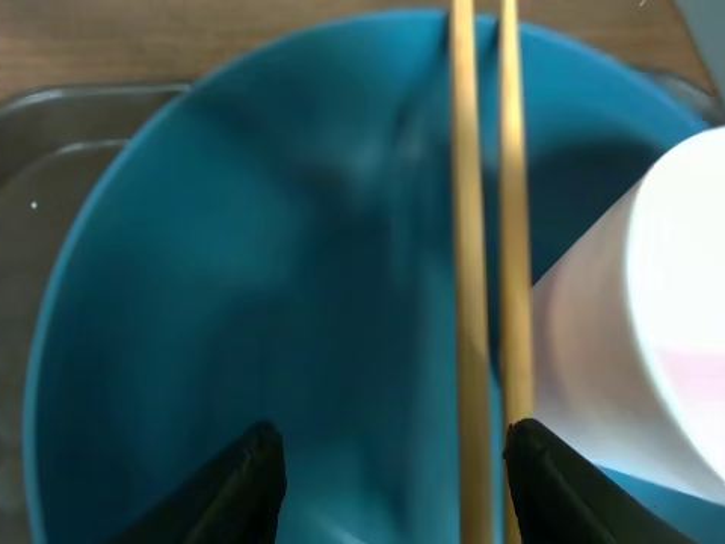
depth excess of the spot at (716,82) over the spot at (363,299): 0.06 m
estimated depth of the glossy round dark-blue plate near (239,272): 0.15 m
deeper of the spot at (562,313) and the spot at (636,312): the spot at (562,313)
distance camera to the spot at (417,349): 0.16 m
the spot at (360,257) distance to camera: 0.17 m
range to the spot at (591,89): 0.15 m
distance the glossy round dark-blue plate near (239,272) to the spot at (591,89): 0.13 m
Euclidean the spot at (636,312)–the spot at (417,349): 0.09 m
